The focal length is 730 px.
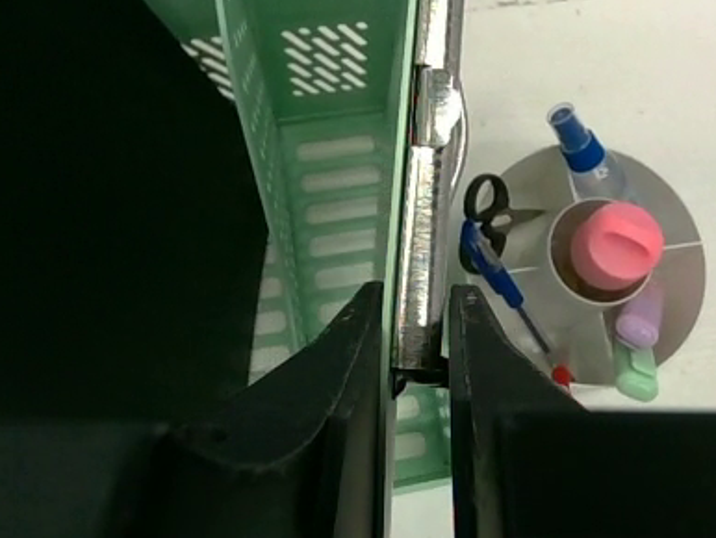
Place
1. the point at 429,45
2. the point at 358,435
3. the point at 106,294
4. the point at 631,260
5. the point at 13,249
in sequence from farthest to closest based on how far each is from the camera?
the point at 631,260 > the point at 106,294 > the point at 13,249 > the point at 429,45 > the point at 358,435

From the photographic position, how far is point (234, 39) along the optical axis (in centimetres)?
28.2

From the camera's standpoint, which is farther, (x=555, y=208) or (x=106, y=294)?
(x=555, y=208)

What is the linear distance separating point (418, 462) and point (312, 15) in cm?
28.5

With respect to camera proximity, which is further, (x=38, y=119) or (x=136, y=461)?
(x=38, y=119)

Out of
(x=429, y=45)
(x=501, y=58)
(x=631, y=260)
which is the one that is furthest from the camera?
(x=501, y=58)

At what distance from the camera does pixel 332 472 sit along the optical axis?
7.6 cm

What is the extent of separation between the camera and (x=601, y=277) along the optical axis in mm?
367

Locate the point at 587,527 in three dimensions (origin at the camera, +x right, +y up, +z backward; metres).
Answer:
(0.010, -0.011, -0.031)

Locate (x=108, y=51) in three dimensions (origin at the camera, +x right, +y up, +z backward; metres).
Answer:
(-0.104, 0.092, -0.311)

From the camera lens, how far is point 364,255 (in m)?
0.51

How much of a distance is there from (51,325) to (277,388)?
8.81 inches

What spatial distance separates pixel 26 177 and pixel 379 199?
0.863ft

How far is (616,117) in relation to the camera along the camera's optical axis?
534mm

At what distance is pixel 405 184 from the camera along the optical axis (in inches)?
5.00

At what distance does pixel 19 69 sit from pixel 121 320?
0.12 metres

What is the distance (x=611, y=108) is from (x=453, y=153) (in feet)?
1.51

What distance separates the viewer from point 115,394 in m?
0.34

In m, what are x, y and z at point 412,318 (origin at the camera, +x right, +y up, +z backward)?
(0.009, -0.008, -0.123)

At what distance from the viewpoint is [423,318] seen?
0.402 ft

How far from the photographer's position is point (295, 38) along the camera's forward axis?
1.342ft

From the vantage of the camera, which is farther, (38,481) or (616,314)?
(616,314)

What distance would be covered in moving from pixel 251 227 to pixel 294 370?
1.275 ft
